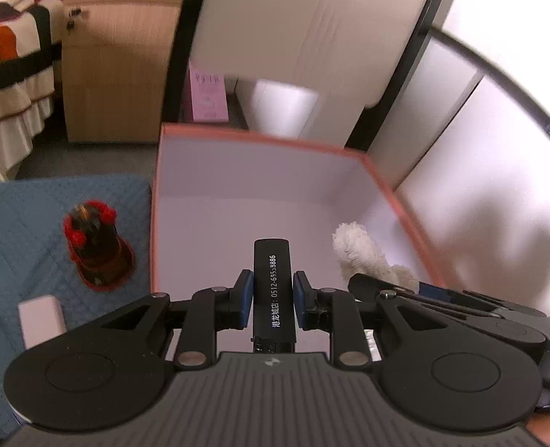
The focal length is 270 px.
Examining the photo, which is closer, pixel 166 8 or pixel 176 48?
pixel 176 48

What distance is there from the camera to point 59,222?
0.280m

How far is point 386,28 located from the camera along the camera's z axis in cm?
28.8

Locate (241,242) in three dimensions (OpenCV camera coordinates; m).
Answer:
(-0.045, 0.026, 0.369)

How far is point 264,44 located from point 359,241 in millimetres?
245

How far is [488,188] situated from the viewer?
0.277 metres

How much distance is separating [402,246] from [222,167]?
26.2 centimetres

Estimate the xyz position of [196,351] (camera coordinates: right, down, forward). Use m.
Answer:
(-0.020, 0.033, 0.064)

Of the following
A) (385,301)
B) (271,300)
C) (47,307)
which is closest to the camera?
(385,301)

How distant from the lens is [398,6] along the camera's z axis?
0.261 meters

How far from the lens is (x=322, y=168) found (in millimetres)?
407

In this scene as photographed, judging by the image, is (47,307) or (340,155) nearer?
(47,307)

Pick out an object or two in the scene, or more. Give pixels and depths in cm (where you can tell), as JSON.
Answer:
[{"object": "pink package", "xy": [208, 93], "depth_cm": 104.7}, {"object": "plush", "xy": [358, 251], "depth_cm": 19.2}, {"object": "blue quilted cloth", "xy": [25, 218]}, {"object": "wooden cabinet", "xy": [113, 71], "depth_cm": 65.7}, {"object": "white block", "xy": [41, 320]}, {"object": "white chair", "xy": [303, 45], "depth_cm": 28.5}]

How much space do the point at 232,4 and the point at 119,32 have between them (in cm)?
62.4

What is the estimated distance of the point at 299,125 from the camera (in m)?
0.750

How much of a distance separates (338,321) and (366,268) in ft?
0.388

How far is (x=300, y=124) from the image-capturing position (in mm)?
750

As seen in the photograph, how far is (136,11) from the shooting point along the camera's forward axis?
52.8 cm
